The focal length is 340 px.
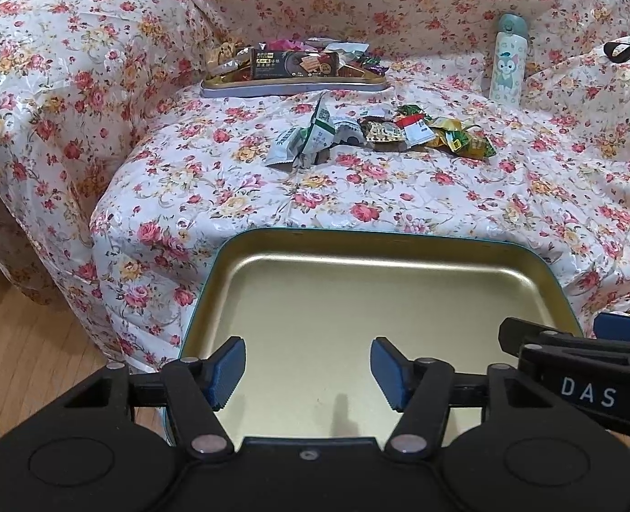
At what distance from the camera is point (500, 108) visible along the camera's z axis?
1.597 feet

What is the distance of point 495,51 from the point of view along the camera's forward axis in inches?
19.73

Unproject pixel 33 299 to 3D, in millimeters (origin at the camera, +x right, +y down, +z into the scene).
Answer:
(-584, 87, 517)

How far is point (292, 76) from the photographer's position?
1.571 ft

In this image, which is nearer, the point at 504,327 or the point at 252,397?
the point at 504,327

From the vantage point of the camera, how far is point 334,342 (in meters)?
0.262

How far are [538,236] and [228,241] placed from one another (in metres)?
0.312

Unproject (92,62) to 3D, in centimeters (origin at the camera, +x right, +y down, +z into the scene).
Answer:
(-28.5, -25.3, 31.1)

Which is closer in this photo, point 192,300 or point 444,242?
point 444,242

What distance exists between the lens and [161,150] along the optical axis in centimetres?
39.2

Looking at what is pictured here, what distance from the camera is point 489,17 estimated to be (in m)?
0.480

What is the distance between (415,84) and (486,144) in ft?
0.832

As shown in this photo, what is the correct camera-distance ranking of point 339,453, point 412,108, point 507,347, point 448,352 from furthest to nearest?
point 412,108, point 448,352, point 507,347, point 339,453

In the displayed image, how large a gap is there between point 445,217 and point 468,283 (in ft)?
0.220

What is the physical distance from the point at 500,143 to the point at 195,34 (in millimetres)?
563

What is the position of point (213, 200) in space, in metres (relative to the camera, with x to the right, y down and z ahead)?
(-0.103, -0.057, 0.333)

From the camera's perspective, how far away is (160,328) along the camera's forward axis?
35.8cm

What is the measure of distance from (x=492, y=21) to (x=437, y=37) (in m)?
0.129

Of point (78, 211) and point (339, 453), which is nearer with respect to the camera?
point (339, 453)

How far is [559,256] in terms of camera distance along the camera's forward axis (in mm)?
289

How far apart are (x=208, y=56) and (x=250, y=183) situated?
321mm

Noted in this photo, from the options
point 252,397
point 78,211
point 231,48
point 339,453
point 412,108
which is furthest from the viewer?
point 231,48

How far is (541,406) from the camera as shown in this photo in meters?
0.066
